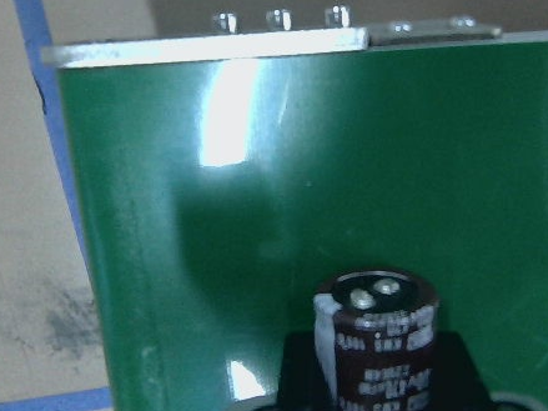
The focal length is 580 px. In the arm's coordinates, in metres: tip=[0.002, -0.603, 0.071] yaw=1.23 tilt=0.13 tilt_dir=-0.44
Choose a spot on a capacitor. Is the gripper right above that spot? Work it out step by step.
Capacitor: at (382, 355)
Where the gripper would land: (371, 368)
Offset right in the picture ≈ 0.001 m
Offset up in the picture ≈ 0.018 m
Picture right, in the arm's axes = (cos(yaw), sin(yaw)) = (cos(1.23), sin(1.23)) = (0.334, 0.942)
Picture up, in the arm's axes = (-sin(yaw), cos(yaw)) = (-0.942, 0.334)
Move = offset right · picture right + offset up · picture up = 0.001 · (0.334, 0.942) + 0.018 · (-0.942, 0.334) = (-0.017, 0.007) m
Goal = tip + move = (0.002, -0.603) + (-0.017, 0.007) = (-0.015, -0.596) m
Length of the move = √((-0.017)² + 0.007²) = 0.018 m
Lined up (within 0.02 m)? 0.018 < 0.02, so yes
